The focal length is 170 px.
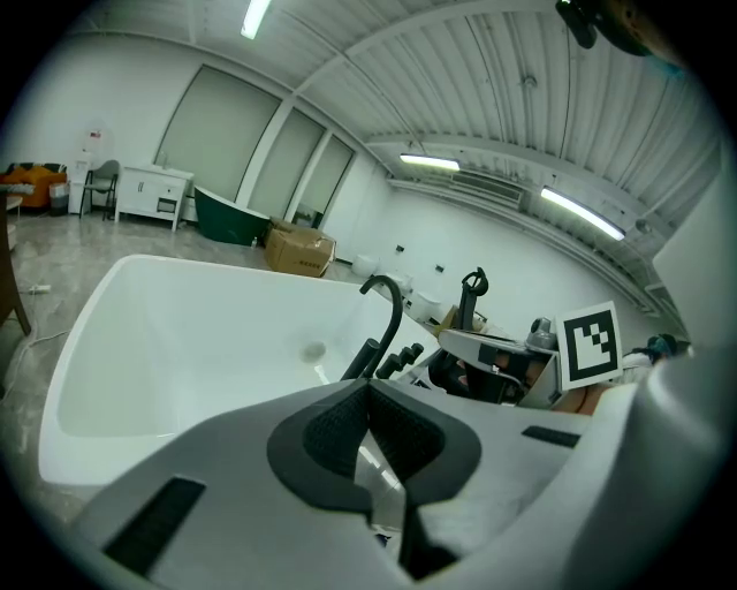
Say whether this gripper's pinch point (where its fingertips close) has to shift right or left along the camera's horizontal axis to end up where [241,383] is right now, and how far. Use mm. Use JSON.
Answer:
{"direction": "left", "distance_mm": 671}

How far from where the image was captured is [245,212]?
2196 millimetres

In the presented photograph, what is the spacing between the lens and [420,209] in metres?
3.987

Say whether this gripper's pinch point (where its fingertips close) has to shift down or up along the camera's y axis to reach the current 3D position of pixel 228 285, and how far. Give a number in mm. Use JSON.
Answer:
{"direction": "up", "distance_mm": 98}

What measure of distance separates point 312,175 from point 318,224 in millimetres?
1119

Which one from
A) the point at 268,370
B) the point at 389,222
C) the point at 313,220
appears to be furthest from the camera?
the point at 389,222

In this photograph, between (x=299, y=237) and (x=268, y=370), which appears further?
(x=299, y=237)

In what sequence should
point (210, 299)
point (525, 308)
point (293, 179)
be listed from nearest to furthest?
1. point (210, 299)
2. point (525, 308)
3. point (293, 179)

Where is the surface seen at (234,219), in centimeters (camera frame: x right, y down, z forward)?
(-202.5, -113.7, 212.0)

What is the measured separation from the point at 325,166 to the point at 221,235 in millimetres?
2543

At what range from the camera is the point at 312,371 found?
0.999 meters

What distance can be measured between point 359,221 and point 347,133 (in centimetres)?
217.0

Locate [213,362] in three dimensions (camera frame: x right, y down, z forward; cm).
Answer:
(-82.0, 35.8, 70.5)

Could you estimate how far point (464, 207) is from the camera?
325.3cm

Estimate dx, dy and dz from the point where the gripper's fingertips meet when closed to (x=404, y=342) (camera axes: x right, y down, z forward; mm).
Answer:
(234, 271, 1028)

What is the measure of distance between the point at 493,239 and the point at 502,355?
3.867m

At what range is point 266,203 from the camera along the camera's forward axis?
2.873 m

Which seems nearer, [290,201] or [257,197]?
[257,197]

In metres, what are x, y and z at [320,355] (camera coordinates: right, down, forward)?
(-0.320, 0.404, 1.100)

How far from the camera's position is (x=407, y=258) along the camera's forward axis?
416.3cm

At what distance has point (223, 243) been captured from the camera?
213.3 cm

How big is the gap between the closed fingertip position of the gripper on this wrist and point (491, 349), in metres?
0.123

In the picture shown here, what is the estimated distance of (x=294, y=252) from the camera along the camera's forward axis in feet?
7.084

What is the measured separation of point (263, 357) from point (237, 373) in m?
0.168

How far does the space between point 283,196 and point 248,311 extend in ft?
10.660

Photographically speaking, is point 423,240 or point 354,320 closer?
point 354,320

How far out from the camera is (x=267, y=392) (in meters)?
0.767
